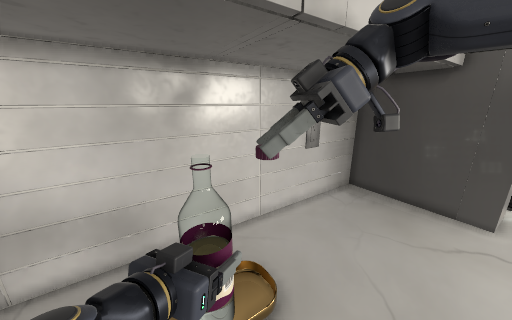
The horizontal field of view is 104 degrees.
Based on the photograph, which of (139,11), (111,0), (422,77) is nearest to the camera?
(111,0)

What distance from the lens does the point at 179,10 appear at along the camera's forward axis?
24.4cm

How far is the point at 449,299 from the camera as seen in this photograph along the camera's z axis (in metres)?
0.420

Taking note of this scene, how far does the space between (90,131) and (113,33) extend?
0.204m

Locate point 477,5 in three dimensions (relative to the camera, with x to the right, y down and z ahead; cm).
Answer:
(20.6, -14.4, 18.9)

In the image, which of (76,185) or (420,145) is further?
(420,145)

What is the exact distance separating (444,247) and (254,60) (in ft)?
2.419

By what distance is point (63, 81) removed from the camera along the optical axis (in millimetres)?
378

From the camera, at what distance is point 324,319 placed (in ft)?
1.254

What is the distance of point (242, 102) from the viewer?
59.4 cm

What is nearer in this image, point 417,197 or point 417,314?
point 417,314

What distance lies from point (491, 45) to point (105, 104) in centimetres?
58.6

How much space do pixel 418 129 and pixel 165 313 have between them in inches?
36.27

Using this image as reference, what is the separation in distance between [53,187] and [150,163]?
17.8 centimetres

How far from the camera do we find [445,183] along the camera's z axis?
0.711 meters

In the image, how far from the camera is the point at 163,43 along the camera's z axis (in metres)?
0.379

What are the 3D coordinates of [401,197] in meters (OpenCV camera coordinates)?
(0.597, 0.154, 0.833)

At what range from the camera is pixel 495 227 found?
0.627 metres

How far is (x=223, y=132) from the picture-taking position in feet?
1.914

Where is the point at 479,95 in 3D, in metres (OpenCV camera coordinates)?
(0.675, -0.195, 0.613)

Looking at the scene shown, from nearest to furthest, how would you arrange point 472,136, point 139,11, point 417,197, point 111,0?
point 111,0 → point 139,11 → point 472,136 → point 417,197

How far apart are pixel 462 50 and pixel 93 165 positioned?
0.619 metres
